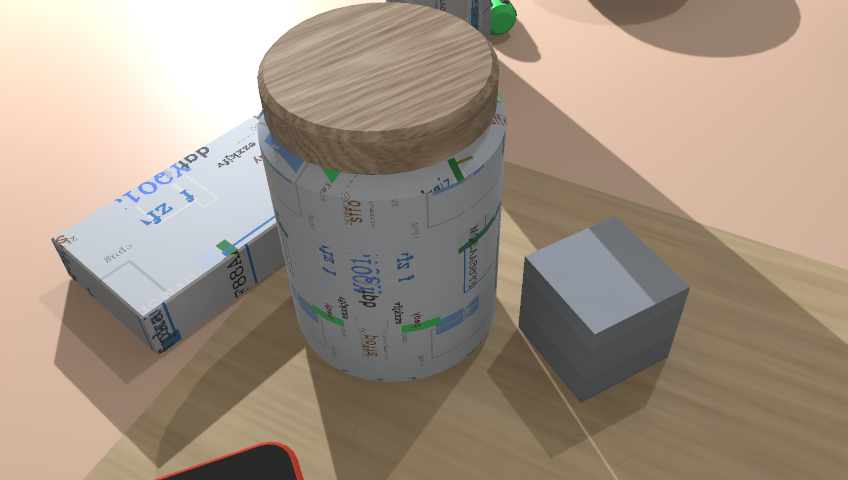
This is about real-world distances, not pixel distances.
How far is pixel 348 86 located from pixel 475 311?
0.09 metres

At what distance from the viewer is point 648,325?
0.27 m

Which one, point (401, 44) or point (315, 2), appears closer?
point (401, 44)

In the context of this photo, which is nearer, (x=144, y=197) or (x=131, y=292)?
(x=131, y=292)

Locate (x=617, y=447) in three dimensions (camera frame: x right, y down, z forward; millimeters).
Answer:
(64, 69, 269)

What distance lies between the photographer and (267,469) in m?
0.26

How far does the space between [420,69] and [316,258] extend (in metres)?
0.07

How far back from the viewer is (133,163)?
0.38 m

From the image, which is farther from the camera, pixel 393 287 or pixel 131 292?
pixel 131 292

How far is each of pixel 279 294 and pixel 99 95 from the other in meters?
0.18

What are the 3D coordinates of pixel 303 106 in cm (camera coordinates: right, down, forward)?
(-3.3, -3.6, 21.8)

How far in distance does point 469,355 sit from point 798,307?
12.8 centimetres

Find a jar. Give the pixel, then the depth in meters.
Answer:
(386, 184), 0.221 meters

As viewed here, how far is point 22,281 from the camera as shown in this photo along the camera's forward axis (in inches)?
12.94

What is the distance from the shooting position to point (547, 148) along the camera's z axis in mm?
379

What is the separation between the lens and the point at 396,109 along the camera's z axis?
0.22 m

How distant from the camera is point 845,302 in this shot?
1.016 ft

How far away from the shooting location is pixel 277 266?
32.8cm
